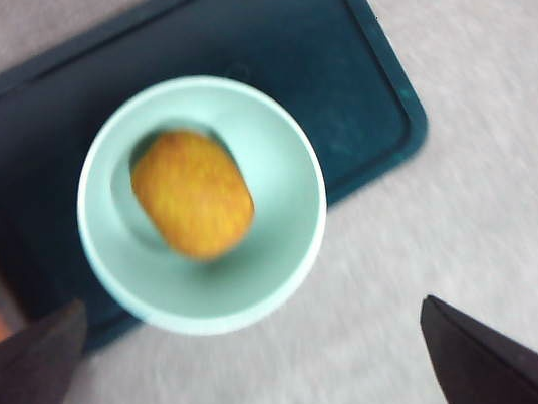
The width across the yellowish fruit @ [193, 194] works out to 55 mm.
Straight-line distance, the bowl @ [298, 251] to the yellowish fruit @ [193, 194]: 63 mm.
